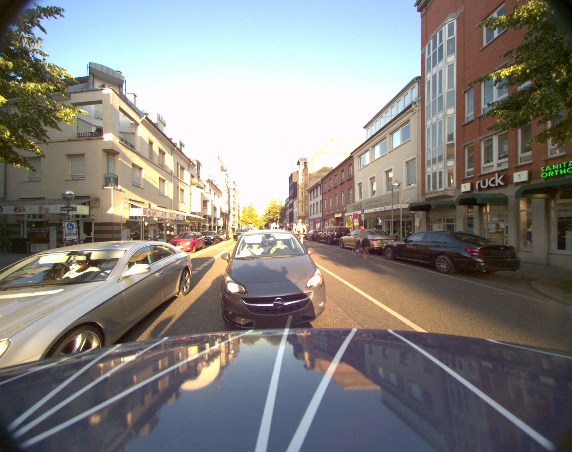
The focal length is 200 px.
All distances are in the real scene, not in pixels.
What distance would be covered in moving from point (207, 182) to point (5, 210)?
25.0 meters

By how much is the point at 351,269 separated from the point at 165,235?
19.6 meters

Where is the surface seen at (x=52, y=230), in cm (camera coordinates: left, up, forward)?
(1546, -18, 1322)

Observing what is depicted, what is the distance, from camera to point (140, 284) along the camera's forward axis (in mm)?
2847

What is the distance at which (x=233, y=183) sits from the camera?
62.8m

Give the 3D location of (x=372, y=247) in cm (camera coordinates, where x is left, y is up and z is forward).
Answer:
(-396, -87, 932)

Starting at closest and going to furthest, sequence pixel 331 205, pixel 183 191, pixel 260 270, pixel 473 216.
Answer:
pixel 260 270 → pixel 473 216 → pixel 183 191 → pixel 331 205

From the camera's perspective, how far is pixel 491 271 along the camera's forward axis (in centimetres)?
567

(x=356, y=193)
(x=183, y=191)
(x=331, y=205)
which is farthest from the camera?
(x=331, y=205)

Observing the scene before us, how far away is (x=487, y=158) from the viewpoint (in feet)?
32.2

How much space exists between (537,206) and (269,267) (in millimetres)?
10845

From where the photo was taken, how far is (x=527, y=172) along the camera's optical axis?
26.3 ft

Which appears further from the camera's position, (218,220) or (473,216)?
(218,220)

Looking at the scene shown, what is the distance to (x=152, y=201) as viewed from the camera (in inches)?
689

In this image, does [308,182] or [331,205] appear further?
[308,182]

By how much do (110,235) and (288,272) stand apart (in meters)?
14.6

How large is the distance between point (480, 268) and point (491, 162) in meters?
6.71

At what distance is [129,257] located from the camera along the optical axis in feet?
10.6

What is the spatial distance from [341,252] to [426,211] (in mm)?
5878

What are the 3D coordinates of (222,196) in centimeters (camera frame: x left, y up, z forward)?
(1607, 788, 4982)

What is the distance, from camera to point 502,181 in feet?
28.9

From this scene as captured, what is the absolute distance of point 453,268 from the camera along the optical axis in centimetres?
640

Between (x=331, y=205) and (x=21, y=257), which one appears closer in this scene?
(x=21, y=257)
